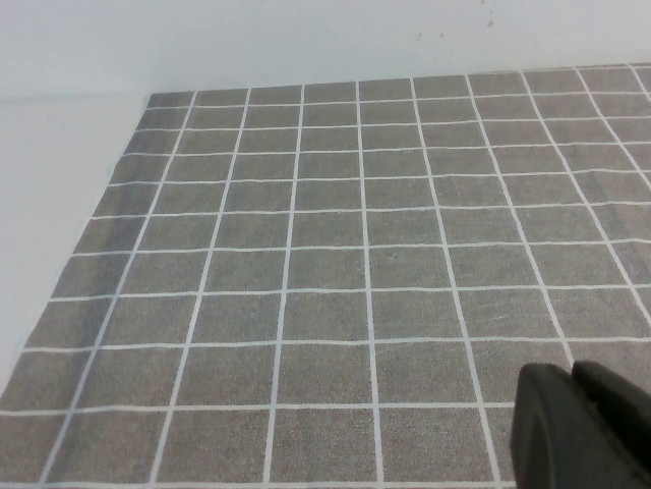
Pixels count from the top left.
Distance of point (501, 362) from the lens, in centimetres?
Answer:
31.5
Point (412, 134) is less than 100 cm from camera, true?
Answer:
yep
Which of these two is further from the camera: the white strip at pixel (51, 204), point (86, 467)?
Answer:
white strip at pixel (51, 204)
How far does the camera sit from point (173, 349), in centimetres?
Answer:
33.2
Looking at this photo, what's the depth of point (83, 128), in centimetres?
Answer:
53.4
